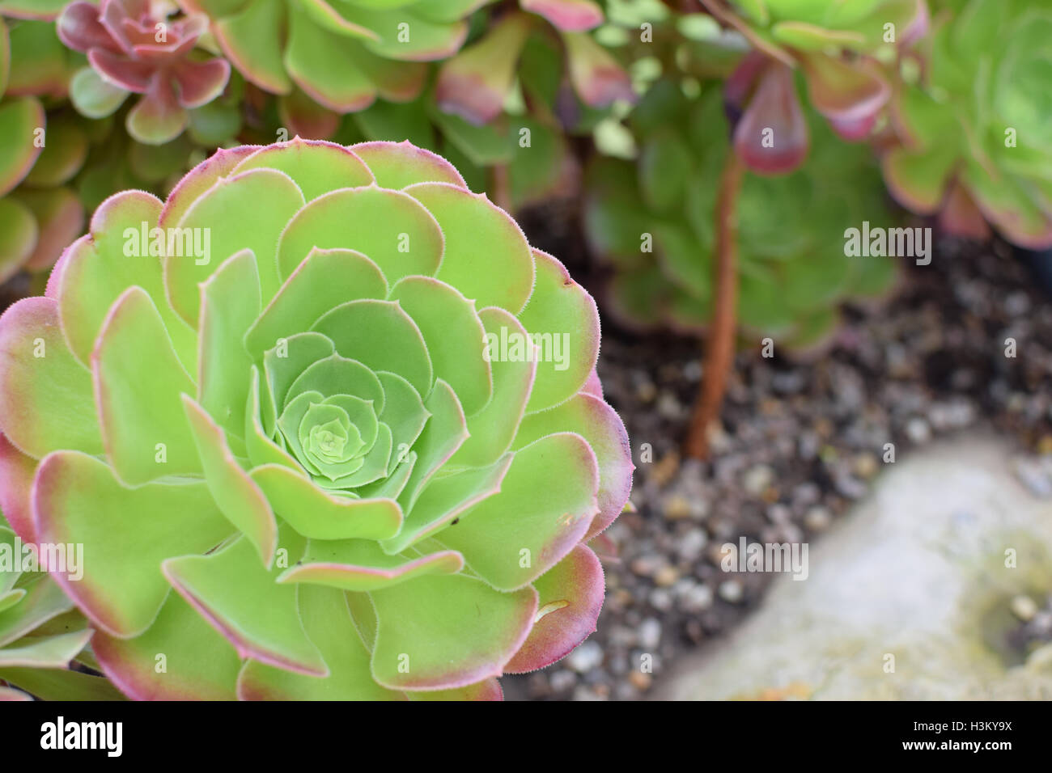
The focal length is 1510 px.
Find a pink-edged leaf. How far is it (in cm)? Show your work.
Position in the image: (121, 535)
Edge pixels: (37, 476), (167, 584)
Size in pixels = √((167 - 37)² + (584 - 476)²) = 169 px
Actual size ≈ 4.1 cm
Distance = focal length × actual size / size in pixels = 1510 × 4.1 / 169 = 36.6 cm
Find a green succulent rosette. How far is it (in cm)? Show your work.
Position in the image: (768, 225)
Edge pixels: (587, 189), (894, 268)
Size in pixels = √((894 - 587)² + (268 - 189)²) = 317 px
Actual size ≈ 13.4 cm
Distance = focal length × actual size / size in pixels = 1510 × 13.4 / 317 = 63.8 cm
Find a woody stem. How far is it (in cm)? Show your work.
Position in the image: (719, 311)
Edge pixels: (703, 457), (736, 156)
Size in pixels = √((736 - 703)² + (457 - 156)²) = 303 px
Actual size ≈ 12.3 cm
Distance = focal length × actual size / size in pixels = 1510 × 12.3 / 303 = 61.3 cm
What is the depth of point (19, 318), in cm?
36.6
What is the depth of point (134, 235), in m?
0.38
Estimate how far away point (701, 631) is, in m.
0.59
